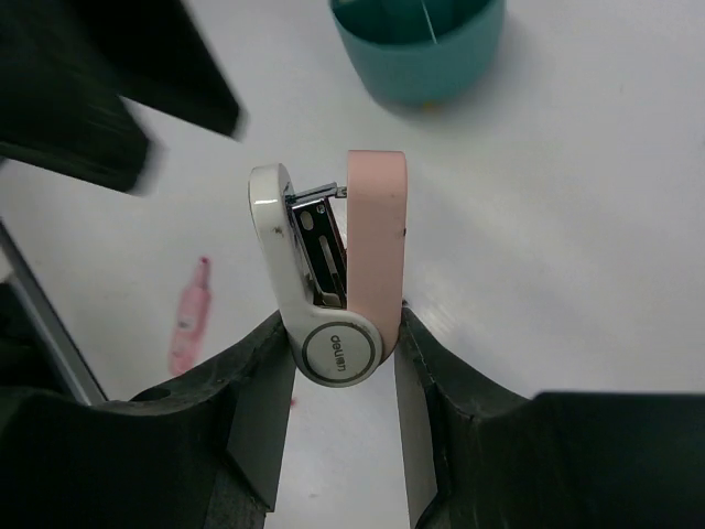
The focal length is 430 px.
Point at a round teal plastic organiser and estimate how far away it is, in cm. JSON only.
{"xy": [416, 52], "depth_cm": 33.8}
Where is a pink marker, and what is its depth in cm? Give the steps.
Pixel: (192, 316)
Edge pixels: (178, 313), (206, 319)
Span in pixels = √((206 - 178)² + (319 - 313)²) = 29 px
True span ≈ 2.7 cm
Distance = focal length × true span / span in pixels = 430 × 2.7 / 29 = 40.0 cm
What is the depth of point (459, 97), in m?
0.41
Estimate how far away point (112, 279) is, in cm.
45.2
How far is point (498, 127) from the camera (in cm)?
39.1
